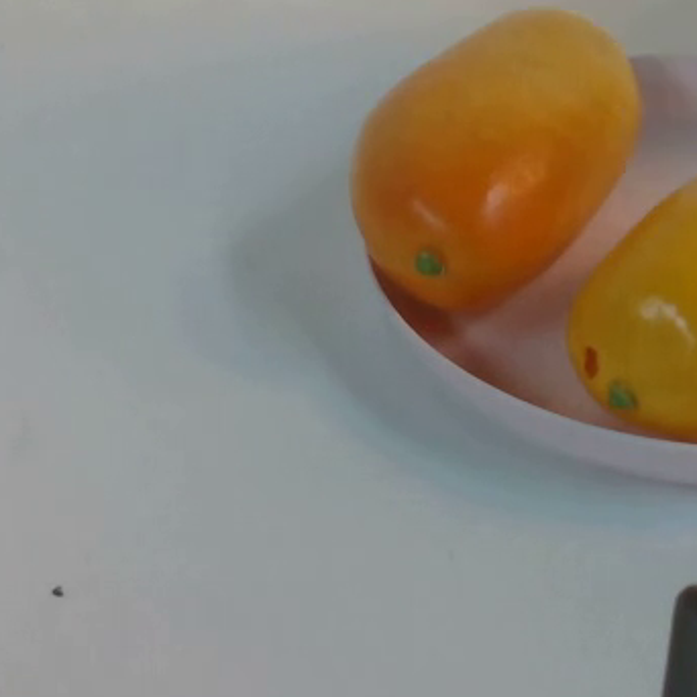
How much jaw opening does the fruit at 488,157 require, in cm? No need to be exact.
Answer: 6 cm.
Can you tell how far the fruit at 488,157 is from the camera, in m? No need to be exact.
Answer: 0.30 m.
